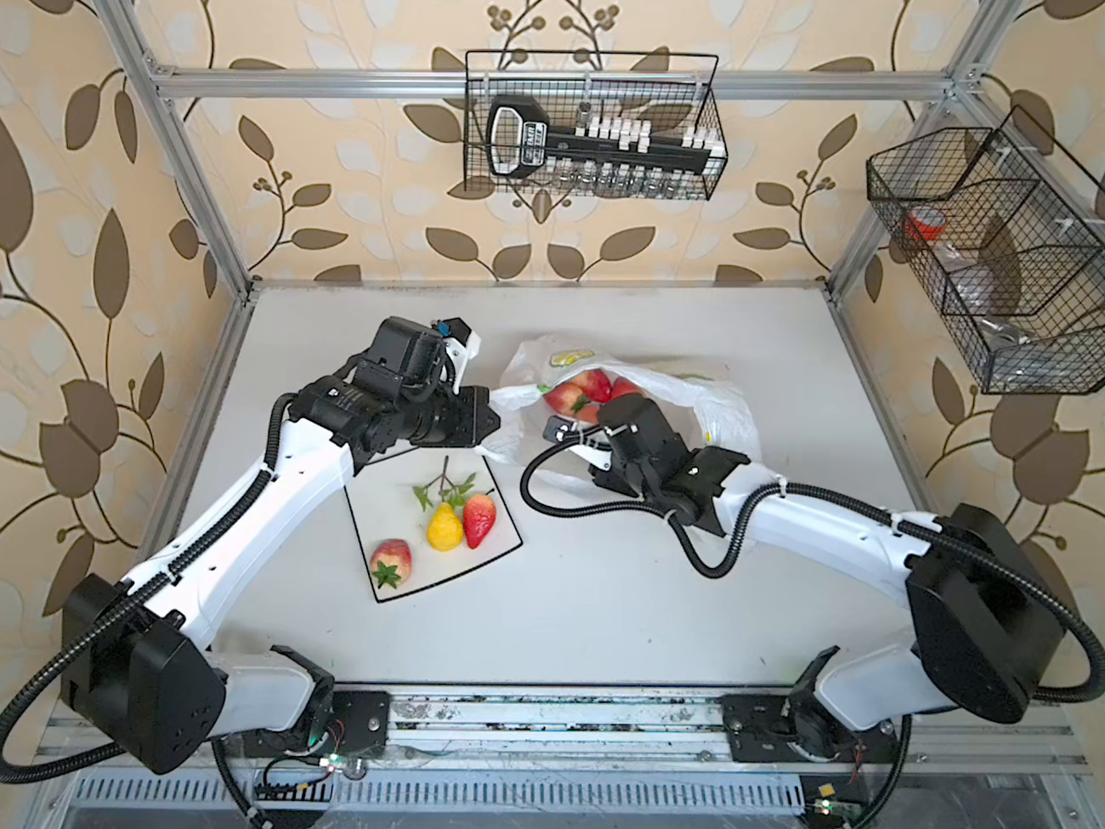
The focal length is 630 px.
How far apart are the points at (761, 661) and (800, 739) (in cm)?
9.8
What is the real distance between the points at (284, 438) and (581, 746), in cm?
53.3
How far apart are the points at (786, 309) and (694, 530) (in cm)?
73.5
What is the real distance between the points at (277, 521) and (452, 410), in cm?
24.7
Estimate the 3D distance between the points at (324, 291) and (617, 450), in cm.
75.9
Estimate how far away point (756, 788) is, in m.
0.716
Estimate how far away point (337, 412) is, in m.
0.546
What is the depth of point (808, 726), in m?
0.652
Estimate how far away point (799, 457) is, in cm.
99.0
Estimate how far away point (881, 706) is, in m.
0.579
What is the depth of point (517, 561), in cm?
87.4
